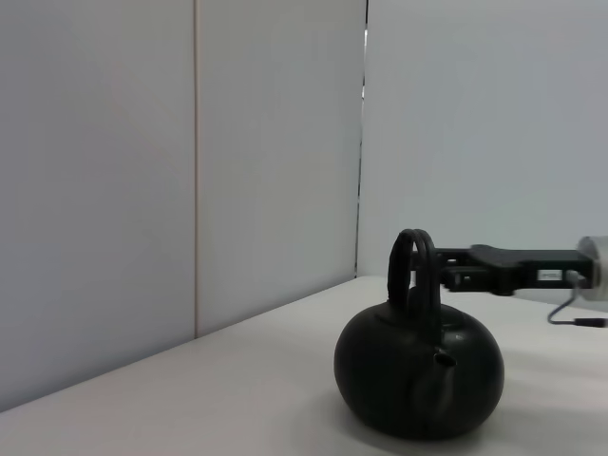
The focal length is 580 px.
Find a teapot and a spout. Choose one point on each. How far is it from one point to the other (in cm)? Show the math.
Teapot: pixel (419, 368), depth ≈ 41.9 cm
Spout: pixel (433, 393), depth ≈ 41.6 cm
Difference across the image ≈ 2.0 cm
Depth difference = 41.9 - 41.6 = 0.3 cm
Straight-line distance = sqrt(difference across the image^2 + depth difference^2) = sqrt(2.0^2 + 0.3^2) = 2.0 cm
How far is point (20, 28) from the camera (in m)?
0.466
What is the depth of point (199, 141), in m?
0.648
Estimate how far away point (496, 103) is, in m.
0.860
